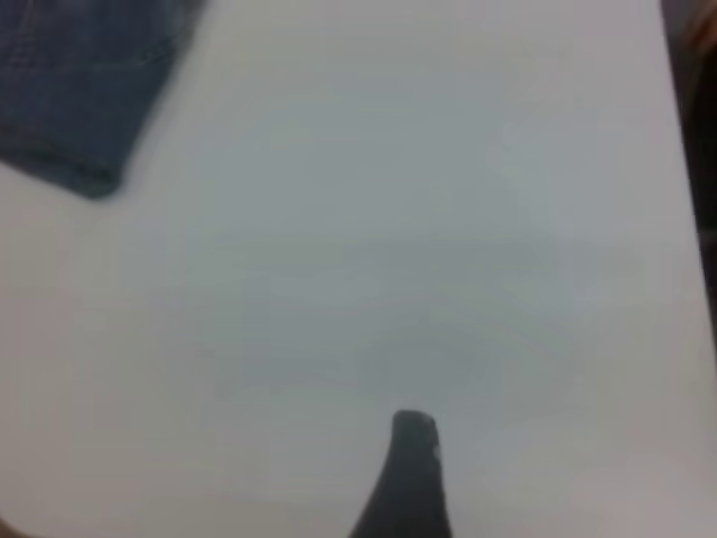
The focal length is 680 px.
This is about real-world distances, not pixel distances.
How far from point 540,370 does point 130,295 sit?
270mm

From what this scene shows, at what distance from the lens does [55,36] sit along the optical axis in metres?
0.554

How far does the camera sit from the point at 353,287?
0.453 m

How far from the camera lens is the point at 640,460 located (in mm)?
394

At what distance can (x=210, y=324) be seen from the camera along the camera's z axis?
44.4 centimetres

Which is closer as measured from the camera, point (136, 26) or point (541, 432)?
point (541, 432)

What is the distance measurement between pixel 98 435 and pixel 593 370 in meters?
0.303

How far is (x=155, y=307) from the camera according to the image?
451 mm

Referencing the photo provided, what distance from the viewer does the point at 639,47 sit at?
0.543 metres

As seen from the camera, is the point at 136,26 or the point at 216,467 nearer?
the point at 216,467

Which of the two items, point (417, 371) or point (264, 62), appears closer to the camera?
point (417, 371)

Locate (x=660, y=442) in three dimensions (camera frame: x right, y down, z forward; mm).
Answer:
(178, 97, 399)

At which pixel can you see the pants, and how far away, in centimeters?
(80, 101), 52.1 centimeters

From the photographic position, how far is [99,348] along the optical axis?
0.439 metres

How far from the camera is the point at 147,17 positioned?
56.3 centimetres

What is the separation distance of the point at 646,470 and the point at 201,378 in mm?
269

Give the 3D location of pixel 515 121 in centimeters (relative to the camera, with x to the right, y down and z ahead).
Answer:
(12.2, -11.5, 51.3)

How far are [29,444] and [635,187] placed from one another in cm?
42.9
